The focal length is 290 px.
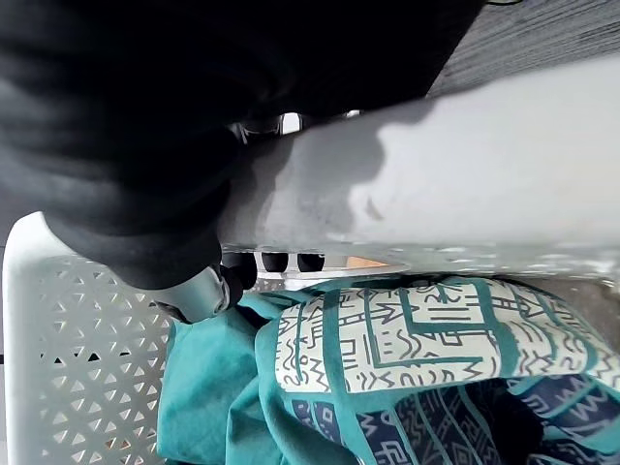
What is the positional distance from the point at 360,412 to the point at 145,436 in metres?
0.161

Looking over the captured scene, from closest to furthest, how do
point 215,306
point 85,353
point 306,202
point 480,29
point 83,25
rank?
point 83,25, point 306,202, point 215,306, point 85,353, point 480,29

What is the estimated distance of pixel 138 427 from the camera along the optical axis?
0.182 m

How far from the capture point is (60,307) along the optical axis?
0.479 ft

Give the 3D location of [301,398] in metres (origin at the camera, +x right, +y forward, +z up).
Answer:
(0.000, 0.104, -0.055)

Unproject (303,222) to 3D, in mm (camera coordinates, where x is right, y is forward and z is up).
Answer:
(1, 72, 6)

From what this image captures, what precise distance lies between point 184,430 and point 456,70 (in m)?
0.974

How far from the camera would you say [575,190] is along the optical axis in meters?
0.047

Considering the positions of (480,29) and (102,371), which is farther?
(480,29)

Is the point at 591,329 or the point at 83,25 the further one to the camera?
the point at 591,329

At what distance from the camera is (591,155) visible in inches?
1.79

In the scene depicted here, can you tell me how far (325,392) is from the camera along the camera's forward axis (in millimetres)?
101

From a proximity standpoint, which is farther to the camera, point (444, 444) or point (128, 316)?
point (128, 316)

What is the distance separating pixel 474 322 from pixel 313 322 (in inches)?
2.17

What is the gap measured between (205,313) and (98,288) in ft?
0.356

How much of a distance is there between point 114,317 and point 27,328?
41 mm

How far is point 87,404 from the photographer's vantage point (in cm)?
16.3

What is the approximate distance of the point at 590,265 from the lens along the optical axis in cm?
7.4

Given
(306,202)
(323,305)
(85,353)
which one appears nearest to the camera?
(306,202)

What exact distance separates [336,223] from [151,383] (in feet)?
0.610

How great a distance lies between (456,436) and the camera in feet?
0.353

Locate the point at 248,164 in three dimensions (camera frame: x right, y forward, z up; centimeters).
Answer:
(-1.4, 7.7, 2.1)

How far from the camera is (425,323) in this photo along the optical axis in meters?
0.101
